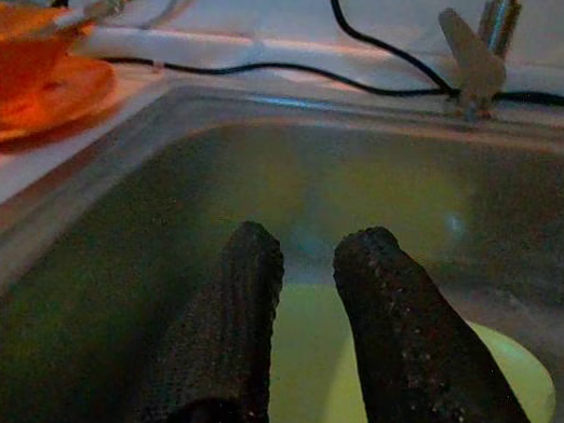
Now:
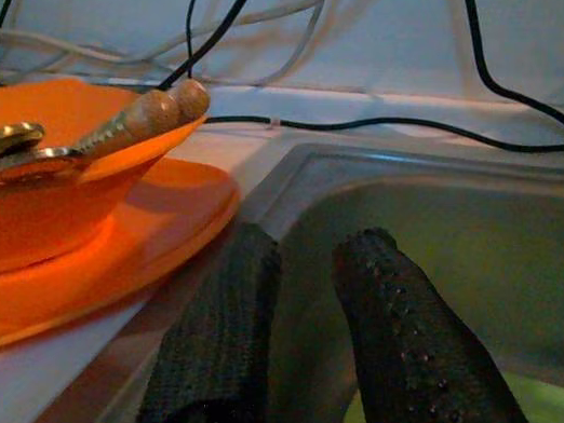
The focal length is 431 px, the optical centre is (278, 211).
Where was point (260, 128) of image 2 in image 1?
[145, 71]
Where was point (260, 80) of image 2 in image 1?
[146, 22]
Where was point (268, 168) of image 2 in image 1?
[143, 110]
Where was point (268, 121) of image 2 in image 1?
[151, 63]
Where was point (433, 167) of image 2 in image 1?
[301, 109]
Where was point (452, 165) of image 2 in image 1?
[318, 107]
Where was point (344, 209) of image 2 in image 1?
[212, 147]
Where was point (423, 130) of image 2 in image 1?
[300, 74]
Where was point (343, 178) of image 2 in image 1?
[213, 118]
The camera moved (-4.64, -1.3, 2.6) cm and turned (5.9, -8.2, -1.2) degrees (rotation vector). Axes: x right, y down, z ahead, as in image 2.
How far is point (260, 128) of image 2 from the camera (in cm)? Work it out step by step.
In image 1: (145, 71)
Lens distortion: small
Without the rotation = (145, 71) rotated by (-5.9, 8.2, 1.2) degrees = (215, 120)
Shift in x = 215 − 260 = -45 px
Pixels from centre = 215 − 278 = -63 px
Depth = (focal length × move right − pixels from centre × move ahead) / shift = (431 × (-4.64) − (-63) × 2.6) / (-45) = (-1999.84 − (-163.8)) / (-45) = -1836.04 / (-45) = 40.8 cm
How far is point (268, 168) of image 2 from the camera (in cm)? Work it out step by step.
In image 1: (143, 110)
Lens distortion: small
Without the rotation = (143, 110) rotated by (-5.9, 8.2, 1.2) degrees = (212, 156)
Shift in x = 212 − 268 = -56 px
Pixels from centre = 212 − 278 = -66 px
Depth = (focal length × move right − pixels from centre × move ahead) / shift = (431 × (-4.64) − (-66) × 2.6) / (-56) = (-1999.84 − (-171.6)) / (-56) = -1828.24 / (-56) = 32.6 cm
